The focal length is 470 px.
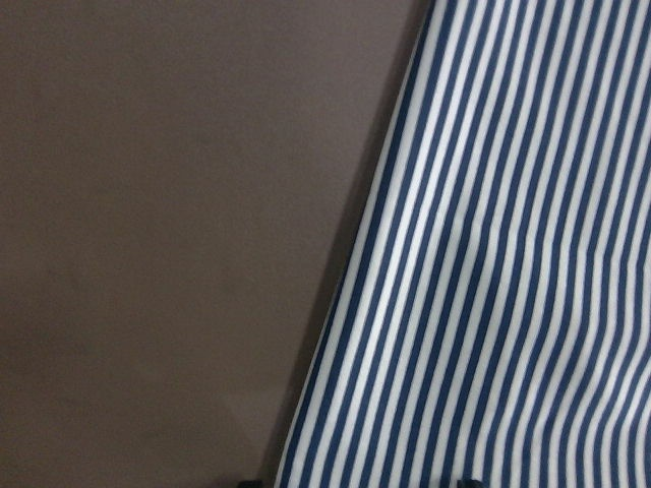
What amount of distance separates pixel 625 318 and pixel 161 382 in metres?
0.15

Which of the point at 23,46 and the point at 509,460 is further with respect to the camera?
the point at 509,460

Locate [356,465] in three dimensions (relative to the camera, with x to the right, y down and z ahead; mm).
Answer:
(10, 70, 152)

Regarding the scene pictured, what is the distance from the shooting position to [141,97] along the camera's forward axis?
0.450 ft

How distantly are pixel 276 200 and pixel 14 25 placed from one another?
87 millimetres

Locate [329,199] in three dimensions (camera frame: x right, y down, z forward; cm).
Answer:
(0.1, -1.5, 14.7)

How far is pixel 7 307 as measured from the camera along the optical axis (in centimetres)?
13.8

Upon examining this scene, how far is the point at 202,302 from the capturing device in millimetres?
145

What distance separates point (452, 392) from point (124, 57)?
0.14m

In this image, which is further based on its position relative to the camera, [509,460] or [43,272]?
[509,460]

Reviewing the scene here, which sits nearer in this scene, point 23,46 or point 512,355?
point 23,46

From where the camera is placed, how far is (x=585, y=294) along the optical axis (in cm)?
15.6

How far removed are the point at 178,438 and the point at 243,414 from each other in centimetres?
2.1

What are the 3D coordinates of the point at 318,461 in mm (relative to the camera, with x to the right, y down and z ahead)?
(-2, 68, 151)

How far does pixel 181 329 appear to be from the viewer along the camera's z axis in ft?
0.48

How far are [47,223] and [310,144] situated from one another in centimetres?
8.0

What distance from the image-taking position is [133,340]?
0.471 feet

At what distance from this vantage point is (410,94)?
14.6cm

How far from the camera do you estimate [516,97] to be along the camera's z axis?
15.0 centimetres

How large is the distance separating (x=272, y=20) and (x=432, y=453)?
0.476 feet

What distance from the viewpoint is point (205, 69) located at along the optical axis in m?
0.14
